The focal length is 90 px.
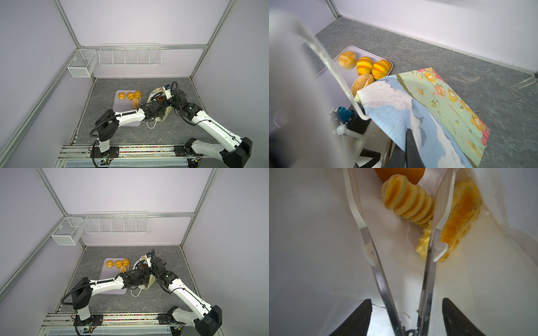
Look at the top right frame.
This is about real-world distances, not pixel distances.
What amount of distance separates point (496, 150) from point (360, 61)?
0.543m

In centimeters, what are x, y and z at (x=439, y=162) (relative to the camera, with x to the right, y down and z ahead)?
(3.4, 7.6, 9.2)

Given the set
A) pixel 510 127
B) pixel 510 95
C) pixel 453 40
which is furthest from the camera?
pixel 453 40

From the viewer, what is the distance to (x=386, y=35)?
1.774ft

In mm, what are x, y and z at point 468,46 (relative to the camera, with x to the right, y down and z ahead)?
(318, -160, 472)

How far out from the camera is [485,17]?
1.220 feet

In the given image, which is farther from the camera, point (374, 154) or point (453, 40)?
point (453, 40)

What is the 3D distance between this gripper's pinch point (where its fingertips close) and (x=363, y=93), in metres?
0.062

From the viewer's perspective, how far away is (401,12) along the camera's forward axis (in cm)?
48.5

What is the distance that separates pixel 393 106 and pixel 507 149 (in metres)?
0.404

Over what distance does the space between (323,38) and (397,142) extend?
70.0 cm

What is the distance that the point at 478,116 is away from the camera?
0.330m

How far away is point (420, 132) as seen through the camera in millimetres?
101

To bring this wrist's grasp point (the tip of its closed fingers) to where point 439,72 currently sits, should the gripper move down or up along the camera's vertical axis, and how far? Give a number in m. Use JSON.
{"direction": "up", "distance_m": 0.085}

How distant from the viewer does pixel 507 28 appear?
36.8cm

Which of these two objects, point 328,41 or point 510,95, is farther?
point 328,41

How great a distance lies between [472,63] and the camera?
1.452ft

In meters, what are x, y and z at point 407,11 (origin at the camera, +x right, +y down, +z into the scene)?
(0.013, -0.322, 0.469)

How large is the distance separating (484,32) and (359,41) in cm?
60.0

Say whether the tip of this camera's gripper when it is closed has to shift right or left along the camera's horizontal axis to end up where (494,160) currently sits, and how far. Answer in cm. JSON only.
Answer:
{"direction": "right", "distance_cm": 26.0}

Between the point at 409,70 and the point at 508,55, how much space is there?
46.0 centimetres

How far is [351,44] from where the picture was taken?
0.509 m

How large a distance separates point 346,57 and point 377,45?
168mm

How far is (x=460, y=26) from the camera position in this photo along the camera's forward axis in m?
0.425

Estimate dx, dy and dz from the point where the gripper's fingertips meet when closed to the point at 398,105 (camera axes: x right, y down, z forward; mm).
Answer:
(-6, -23, 15)

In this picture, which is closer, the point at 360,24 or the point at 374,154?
the point at 374,154

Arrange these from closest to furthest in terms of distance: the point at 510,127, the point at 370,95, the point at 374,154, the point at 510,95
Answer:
the point at 370,95
the point at 374,154
the point at 510,127
the point at 510,95
